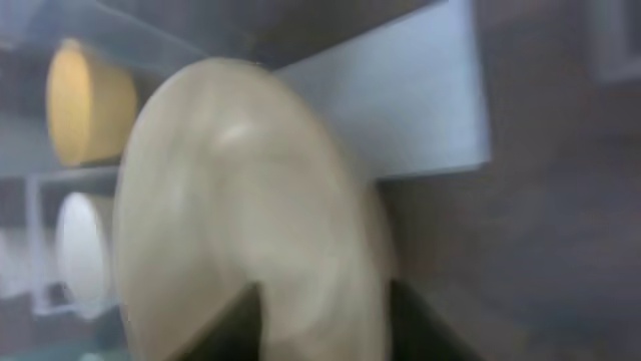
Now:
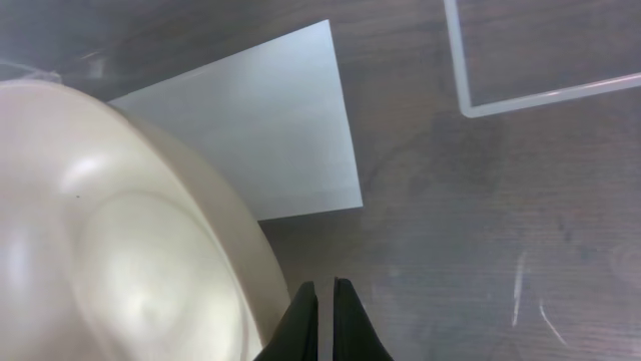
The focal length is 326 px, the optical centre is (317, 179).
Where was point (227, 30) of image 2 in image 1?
out of view
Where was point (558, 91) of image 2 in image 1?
out of view
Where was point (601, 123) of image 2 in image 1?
out of view
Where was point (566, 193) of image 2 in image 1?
out of view
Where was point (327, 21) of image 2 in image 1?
out of view
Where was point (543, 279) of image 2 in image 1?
out of view
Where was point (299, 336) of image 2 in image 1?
on the gripper
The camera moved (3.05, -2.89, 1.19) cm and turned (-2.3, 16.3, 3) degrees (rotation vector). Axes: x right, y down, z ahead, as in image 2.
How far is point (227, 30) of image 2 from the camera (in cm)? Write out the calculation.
Same point in image 1: out of view, so can't triangulate
Depth ~ 14.3 cm
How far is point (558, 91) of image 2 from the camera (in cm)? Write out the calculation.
Same point in image 1: out of view, so can't triangulate
Depth ~ 10.3 cm
